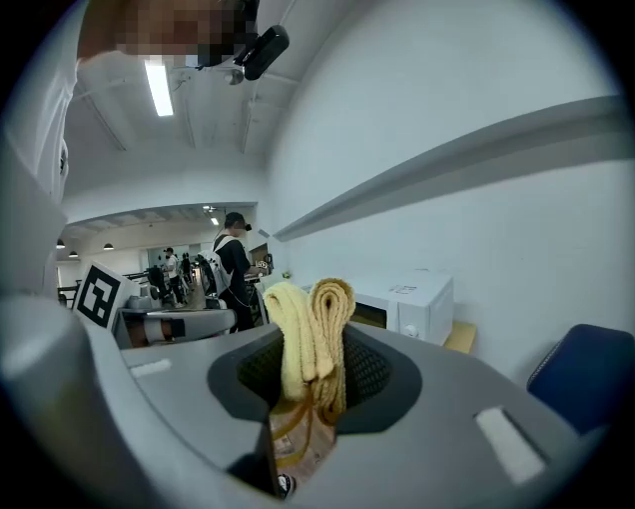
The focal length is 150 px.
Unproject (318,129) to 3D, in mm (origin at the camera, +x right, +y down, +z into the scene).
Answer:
(16, -1035, 1027)

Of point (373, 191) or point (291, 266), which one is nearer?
point (373, 191)

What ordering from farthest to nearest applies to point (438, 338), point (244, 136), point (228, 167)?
1. point (228, 167)
2. point (244, 136)
3. point (438, 338)

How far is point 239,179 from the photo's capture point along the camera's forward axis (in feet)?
8.090

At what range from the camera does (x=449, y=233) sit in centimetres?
55.6

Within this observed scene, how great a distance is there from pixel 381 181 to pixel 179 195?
3.058m

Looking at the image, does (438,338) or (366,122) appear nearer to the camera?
(438,338)

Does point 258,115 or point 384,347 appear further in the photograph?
point 258,115

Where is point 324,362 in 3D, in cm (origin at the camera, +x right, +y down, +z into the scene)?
(0.5, 6.7, 8.3)

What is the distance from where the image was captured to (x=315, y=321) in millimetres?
84

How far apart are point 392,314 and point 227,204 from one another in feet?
10.069

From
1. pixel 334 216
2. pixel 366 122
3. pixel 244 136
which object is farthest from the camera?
pixel 244 136

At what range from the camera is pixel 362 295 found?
515 millimetres

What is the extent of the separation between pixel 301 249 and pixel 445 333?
1780 millimetres

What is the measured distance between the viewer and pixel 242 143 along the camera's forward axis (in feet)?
7.609

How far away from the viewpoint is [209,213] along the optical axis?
403.6 centimetres

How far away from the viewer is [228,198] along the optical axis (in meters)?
2.378

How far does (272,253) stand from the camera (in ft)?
8.907

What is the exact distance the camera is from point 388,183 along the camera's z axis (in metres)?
0.771

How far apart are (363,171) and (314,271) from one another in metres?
1.241

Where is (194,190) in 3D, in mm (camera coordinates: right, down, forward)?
(-2164, -1110, 2063)

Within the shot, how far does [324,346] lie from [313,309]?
2.6cm

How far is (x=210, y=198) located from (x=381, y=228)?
2772 mm
